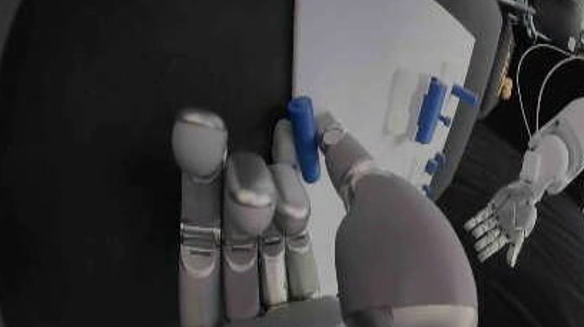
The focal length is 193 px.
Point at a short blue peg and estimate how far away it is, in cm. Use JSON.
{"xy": [305, 137], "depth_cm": 12.0}
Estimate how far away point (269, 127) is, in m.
0.12
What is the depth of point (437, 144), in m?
0.33
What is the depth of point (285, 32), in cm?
9.6
